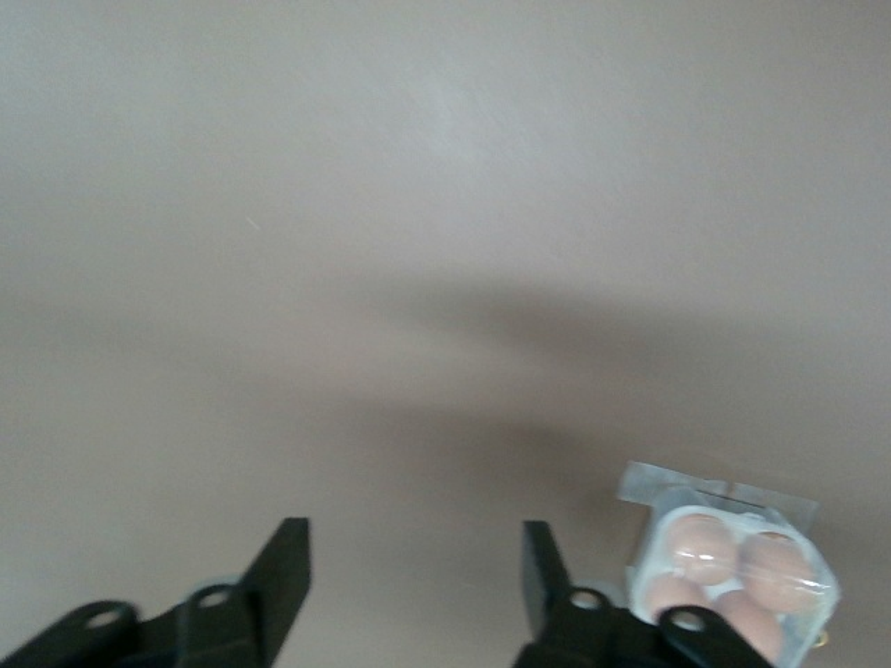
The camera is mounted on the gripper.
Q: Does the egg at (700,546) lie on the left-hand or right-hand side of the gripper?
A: Right.
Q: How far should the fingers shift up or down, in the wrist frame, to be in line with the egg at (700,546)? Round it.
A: Down: 8 centimeters.
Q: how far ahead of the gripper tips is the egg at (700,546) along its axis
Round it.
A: Approx. 16 centimeters.
